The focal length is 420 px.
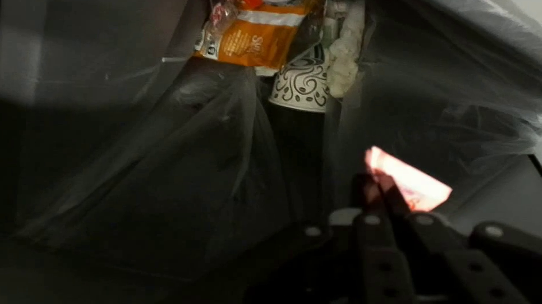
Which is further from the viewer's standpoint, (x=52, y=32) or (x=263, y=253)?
(x=52, y=32)

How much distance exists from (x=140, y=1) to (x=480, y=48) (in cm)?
28.5

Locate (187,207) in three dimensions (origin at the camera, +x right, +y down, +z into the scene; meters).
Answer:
(-0.091, 0.062, 0.468)

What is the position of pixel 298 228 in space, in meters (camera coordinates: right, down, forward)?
(0.008, 0.022, 0.119)

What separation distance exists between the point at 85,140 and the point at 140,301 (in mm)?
180

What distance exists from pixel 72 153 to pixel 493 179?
37.7 centimetres

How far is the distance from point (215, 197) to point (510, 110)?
1.003 feet

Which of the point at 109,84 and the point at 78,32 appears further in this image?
the point at 109,84

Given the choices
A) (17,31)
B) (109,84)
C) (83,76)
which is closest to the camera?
(17,31)

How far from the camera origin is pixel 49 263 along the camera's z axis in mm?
424

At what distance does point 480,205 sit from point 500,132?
0.251 feet

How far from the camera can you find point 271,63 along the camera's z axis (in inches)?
17.63

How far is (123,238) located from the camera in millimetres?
451

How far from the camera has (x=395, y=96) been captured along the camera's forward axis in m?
0.425

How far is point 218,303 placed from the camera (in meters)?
0.092

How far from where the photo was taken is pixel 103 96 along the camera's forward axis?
35.3 cm

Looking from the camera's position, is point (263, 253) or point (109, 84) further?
point (109, 84)

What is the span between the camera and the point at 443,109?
38.7 cm

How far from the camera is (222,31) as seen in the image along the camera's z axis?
0.470 m

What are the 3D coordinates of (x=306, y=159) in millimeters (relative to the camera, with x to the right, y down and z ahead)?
(45, 10, 529)

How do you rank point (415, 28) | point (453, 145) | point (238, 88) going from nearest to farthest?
point (453, 145) → point (415, 28) → point (238, 88)

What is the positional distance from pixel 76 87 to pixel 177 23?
0.474 feet

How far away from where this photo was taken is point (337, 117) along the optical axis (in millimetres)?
507
